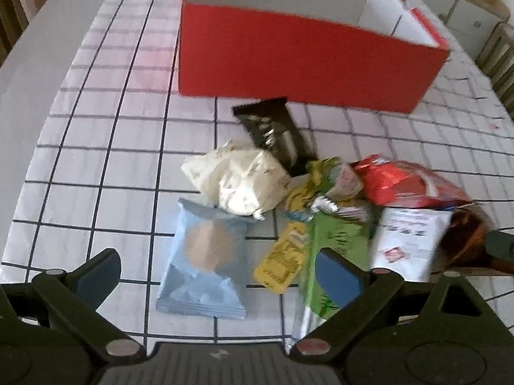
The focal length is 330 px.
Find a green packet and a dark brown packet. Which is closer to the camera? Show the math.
Green packet: pixel (346, 236), depth ≈ 21.8 cm
Dark brown packet: pixel (269, 123), depth ≈ 27.1 cm
Compare the depths: 21.8 < 27.1
Closer to the camera: green packet
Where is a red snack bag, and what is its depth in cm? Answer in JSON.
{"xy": [392, 181], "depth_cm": 21.0}
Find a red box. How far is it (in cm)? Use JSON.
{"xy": [298, 25], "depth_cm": 24.3}
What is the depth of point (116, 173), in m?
0.27
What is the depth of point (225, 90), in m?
0.32
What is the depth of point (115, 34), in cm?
37.5
